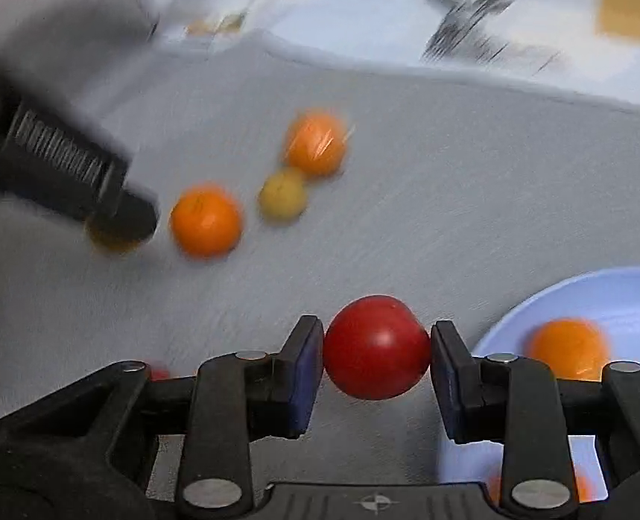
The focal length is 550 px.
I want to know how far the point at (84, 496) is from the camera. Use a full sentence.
From the lens, the point at (84, 496) is about 2.3 inches away.
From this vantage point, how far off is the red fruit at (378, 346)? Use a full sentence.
The distance between the lens and the red fruit at (378, 346) is 5.3 inches.
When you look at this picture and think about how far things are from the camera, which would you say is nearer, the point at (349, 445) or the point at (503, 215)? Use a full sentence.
Out of the point at (349, 445) and the point at (503, 215), closest to the camera is the point at (349, 445).
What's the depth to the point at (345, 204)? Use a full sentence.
The photo places the point at (345, 204) at a depth of 12.7 inches.
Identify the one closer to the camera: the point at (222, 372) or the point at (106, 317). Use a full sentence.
Of the point at (222, 372) and the point at (106, 317), the camera is closer to the point at (222, 372).
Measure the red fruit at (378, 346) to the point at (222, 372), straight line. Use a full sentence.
The real-world distance between the red fruit at (378, 346) and the point at (222, 372) is approximately 1.9 inches.
